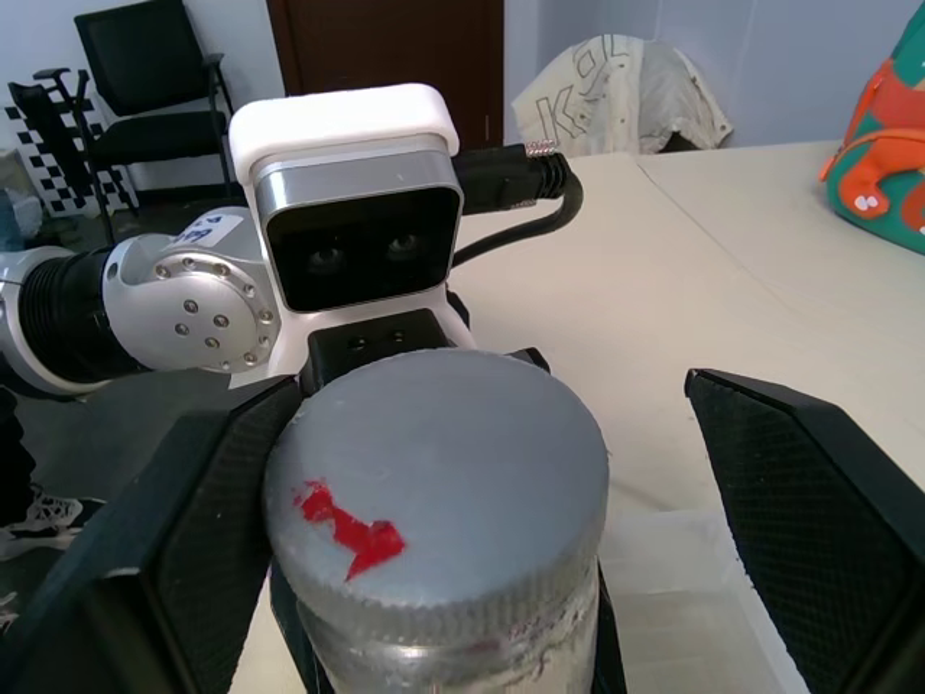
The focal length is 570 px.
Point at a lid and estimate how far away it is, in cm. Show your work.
Pixel: (444, 466)
Opposite edges: (265, 496), (606, 496)
Span in the image = 606 − 265 = 341 px
True span ≈ 4.6 cm
Distance from the camera = focal length × true span / span in the image = 570 × 4.6 / 341 = 7.7 cm
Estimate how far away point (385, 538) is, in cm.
6.9
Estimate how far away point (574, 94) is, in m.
1.313
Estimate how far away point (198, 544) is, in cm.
6.0
